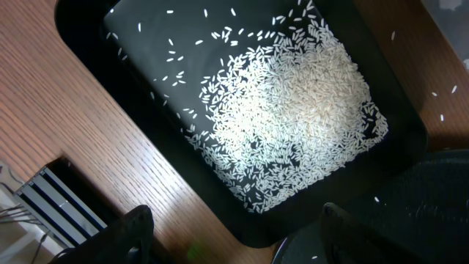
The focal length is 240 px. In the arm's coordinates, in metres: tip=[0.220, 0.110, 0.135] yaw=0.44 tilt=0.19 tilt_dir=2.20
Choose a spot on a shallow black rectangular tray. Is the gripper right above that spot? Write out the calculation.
Shallow black rectangular tray: at (258, 229)
Spot straight below the gripper: (240, 128)
Offset right in the picture ≈ 0.021 m
Offset up in the picture ≈ -0.105 m
Picture right, in the arm's axes = (cos(yaw), sin(yaw)) = (cos(0.44), sin(0.44)) = (0.905, 0.426)
Picture up, in the arm's axes = (-sin(yaw), cos(yaw)) = (-0.426, 0.905)
Move = offset right × picture right + offset up × picture up = 0.021 × (0.905, 0.426) + (-0.105) × (-0.426, 0.905) = (0.064, -0.086) m
Goal = tip + move = (0.220, 0.110) + (0.064, -0.086) = (0.284, 0.024) m
Length of the move = √(0.064² + (-0.086)²) = 0.107 m
Lined up (within 0.02 m)? 0.107 ≥ 0.02, so no
